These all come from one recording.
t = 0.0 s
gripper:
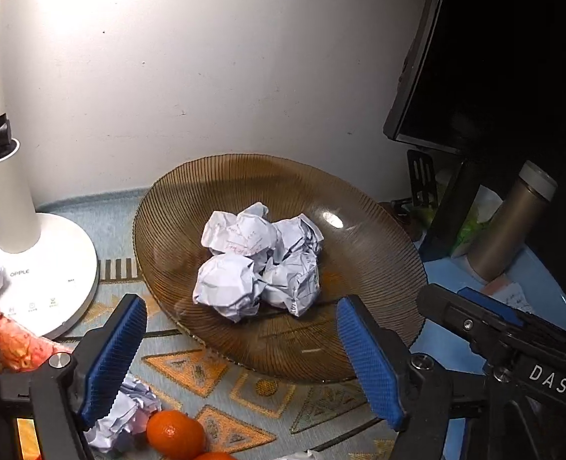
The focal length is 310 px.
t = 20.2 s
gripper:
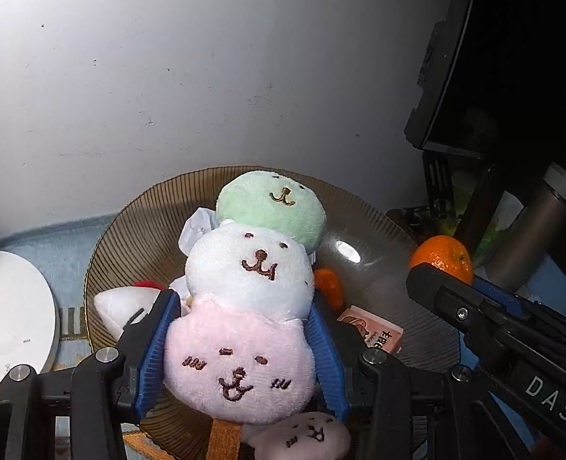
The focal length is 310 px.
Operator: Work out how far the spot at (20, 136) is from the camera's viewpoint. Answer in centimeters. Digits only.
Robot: 16.4
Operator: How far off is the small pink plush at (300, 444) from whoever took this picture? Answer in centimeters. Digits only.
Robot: 12.3
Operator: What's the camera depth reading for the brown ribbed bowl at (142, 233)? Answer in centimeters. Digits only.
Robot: 22.1
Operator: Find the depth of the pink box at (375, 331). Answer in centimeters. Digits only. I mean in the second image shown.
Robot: 23.0
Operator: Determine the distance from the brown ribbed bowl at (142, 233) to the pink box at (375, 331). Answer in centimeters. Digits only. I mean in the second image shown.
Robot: 19.9
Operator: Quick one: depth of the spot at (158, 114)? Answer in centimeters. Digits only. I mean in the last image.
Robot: 21.6
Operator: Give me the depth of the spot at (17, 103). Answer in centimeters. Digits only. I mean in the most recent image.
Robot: 14.7
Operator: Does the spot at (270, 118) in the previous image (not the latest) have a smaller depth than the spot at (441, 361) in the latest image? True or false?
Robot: false
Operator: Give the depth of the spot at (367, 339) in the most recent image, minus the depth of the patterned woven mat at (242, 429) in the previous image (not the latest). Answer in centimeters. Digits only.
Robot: 3.2
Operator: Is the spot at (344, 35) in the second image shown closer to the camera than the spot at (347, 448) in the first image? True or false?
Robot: false
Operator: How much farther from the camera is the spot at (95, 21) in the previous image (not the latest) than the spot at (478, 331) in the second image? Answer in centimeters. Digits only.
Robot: 8.7
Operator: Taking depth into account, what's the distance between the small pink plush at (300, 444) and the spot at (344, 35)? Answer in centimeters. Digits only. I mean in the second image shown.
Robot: 30.4
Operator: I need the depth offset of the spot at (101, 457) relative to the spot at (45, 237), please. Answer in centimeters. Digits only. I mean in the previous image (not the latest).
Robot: -9.7
